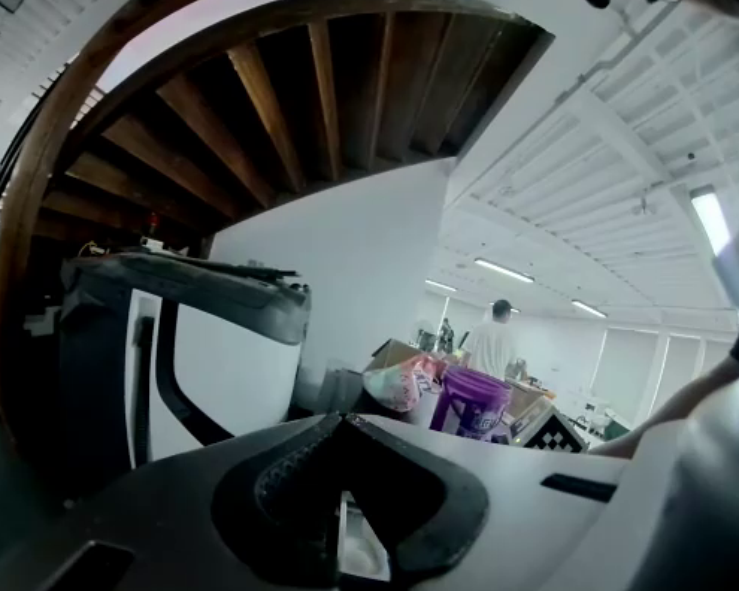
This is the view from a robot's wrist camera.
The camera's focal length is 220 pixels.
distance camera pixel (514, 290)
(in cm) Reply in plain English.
From where the picture was taken, pixel (514, 290) is about 434.2 cm away.
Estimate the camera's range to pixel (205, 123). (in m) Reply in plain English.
The camera is separated from pixel (205, 123) by 0.695 m.
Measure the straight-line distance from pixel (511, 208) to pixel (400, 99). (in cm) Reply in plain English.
From pixel (511, 208) to pixel (400, 99) it is 197.2 cm.
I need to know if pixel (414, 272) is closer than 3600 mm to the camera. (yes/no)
yes
